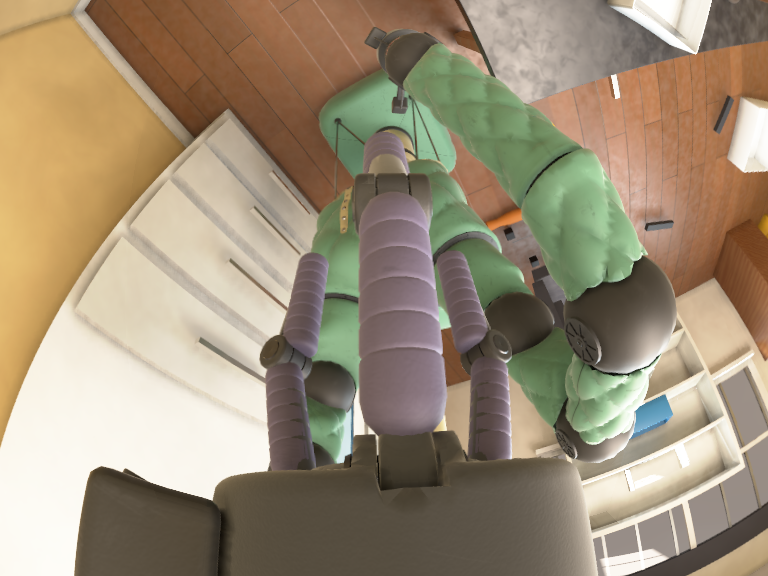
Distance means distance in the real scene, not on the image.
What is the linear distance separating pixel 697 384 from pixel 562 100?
7.905 feet

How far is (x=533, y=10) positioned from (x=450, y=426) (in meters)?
3.129

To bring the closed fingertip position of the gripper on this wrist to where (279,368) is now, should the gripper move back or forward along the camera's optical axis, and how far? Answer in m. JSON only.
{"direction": "back", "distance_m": 0.022}

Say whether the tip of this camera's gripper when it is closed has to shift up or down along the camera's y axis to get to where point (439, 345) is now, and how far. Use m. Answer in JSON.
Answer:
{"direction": "down", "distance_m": 0.026}

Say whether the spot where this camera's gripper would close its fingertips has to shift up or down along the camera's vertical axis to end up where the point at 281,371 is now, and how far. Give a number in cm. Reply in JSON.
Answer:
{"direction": "down", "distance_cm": 4.6}

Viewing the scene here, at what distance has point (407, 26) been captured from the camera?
1.009m

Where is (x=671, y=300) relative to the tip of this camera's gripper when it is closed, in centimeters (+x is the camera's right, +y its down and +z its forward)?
(21.1, 2.7, 4.8)

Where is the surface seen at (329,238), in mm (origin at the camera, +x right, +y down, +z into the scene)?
(-107, -97, 635)

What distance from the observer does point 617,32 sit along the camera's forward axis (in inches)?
16.78

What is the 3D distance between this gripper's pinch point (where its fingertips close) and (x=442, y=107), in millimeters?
221

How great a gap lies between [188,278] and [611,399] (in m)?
0.928

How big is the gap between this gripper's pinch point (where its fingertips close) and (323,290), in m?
0.032

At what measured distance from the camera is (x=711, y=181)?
4.626ft

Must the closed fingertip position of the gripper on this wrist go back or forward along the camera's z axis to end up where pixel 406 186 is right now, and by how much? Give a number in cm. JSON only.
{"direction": "back", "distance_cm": 6.5}

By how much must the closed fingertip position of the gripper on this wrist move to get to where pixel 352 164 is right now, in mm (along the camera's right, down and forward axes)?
(-127, -482, 1139)

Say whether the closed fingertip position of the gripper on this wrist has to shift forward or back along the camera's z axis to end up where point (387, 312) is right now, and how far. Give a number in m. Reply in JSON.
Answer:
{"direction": "back", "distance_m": 0.079}

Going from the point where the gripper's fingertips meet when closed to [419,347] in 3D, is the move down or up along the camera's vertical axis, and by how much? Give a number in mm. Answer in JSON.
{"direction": "down", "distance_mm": 26}

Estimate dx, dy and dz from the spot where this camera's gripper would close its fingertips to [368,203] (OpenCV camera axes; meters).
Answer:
(-0.003, 0.001, -0.066)

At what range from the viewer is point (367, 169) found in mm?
88

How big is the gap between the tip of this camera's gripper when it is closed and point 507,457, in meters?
0.089
